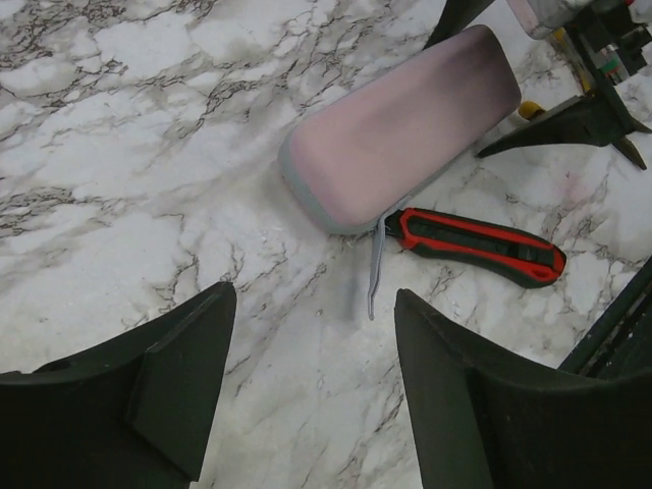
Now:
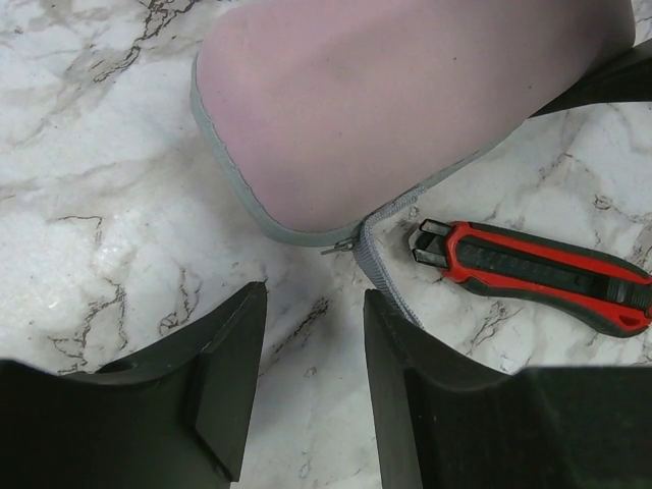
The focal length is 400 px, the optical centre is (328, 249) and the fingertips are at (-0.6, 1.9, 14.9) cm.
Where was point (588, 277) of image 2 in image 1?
[505, 244]
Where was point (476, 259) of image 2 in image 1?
[422, 232]
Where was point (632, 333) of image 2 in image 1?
[545, 283]
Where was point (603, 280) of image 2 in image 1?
[516, 246]
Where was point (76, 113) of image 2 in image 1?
[170, 156]
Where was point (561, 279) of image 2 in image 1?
[485, 246]
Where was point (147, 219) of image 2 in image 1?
[210, 215]
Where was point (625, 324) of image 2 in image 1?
[537, 276]
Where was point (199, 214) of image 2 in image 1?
[241, 211]
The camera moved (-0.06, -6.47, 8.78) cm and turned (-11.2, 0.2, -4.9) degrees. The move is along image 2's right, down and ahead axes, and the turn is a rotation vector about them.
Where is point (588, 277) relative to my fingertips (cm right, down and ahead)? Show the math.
Match in image 1: (505, 244)
Lens distortion: small
With the camera's turn undone = (505, 244) rotated by (11.2, -0.2, 4.9) degrees = (510, 180)
Shift in y = 180 - 277 = -97 px
Pixels from centre = 180 - 249 = -69 px
Depth = (focal length * move down - pixels from centre * move ahead) / shift = (400 * (-6.47) - (-69) * 8.78) / (-97) = (-2588 - (-605.82)) / (-97) = -1982.18 / (-97) = 20.4 cm
Right of the camera ≈ 13.4 cm
Down from the camera ≈ 1.5 cm
From the fingertips = (right, down, depth) - fingertips = (13.4, 1.5, 20.4) - (-0.6, 1.9, 14.9) = (14.0, -0.4, 5.5) cm
Between the fingers? no
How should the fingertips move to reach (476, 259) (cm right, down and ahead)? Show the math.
Match in image 1: (422, 232)
Lens distortion: small
With the camera's turn undone = (422, 232) rotated by (11.2, -0.2, 4.9) degrees = (427, 161)
Shift in y = 161 - 259 = -98 px
Pixels from centre = 161 - 249 = -88 px
Depth = (focal length * move down - pixels from centre * move ahead) / shift = (400 * (-6.47) - (-88) * 8.78) / (-98) = (-2588 - (-772.64)) / (-98) = -1815.36 / (-98) = 18.5 cm
Right of the camera = (x - centre x) * depth / focal length = (476 - 328) * 18.5 / 400 = 6.8 cm
Down from the camera = (y - centre y) * depth / focal length = (259 - 249) * 18.5 / 400 = 0.5 cm
From the fingertips = (right, down, depth) - fingertips = (6.8, 0.5, 18.5) - (-0.6, 1.9, 14.9) = (7.4, -1.4, 3.6) cm
Between the fingers? no
